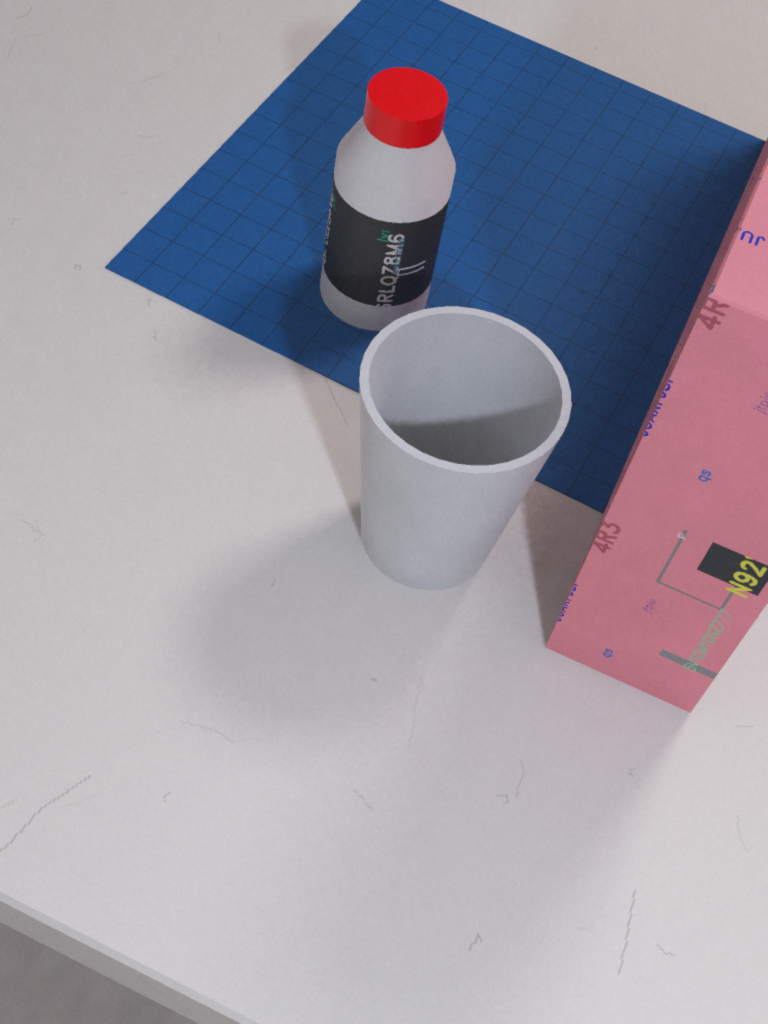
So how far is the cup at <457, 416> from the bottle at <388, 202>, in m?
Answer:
distance from the cup at <457, 416> to the bottle at <388, 202> is roughly 0.087 meters
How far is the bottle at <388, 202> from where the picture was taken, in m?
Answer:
By my estimate, the bottle at <388, 202> is 0.515 meters from the camera.
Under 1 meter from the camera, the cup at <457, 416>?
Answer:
yes
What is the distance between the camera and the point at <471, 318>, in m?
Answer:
The point at <471, 318> has a depth from the camera of 0.467 meters.
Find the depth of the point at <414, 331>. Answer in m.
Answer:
In camera coordinates, the point at <414, 331> has a depth of 0.465 meters.
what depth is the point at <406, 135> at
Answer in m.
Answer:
The range from the camera to the point at <406, 135> is 0.499 meters.
